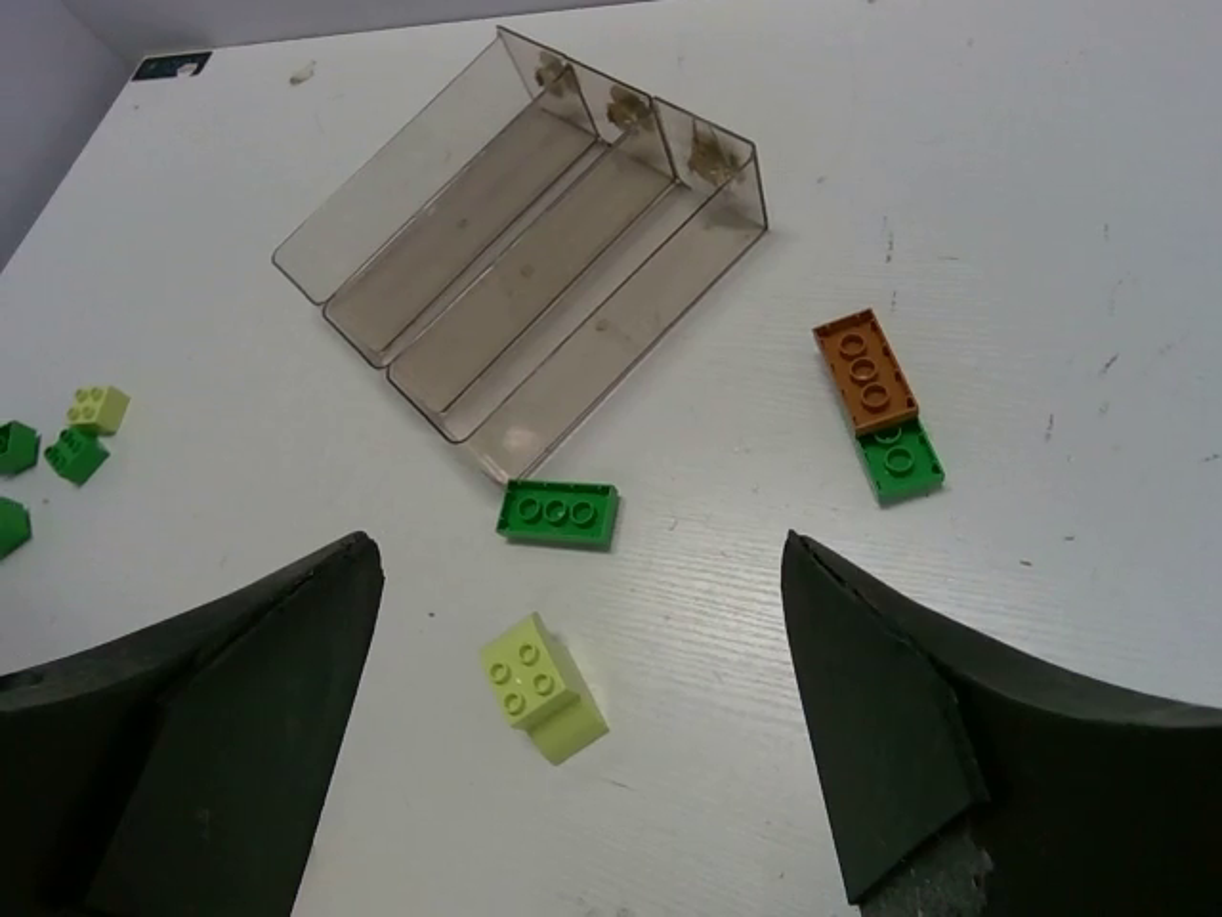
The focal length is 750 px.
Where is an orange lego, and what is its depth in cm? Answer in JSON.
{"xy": [867, 373], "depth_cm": 37.6}
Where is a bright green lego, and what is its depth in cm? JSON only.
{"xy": [100, 409], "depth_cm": 56.0}
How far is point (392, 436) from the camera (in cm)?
48.0
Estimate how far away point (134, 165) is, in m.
0.731
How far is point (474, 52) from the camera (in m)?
0.624
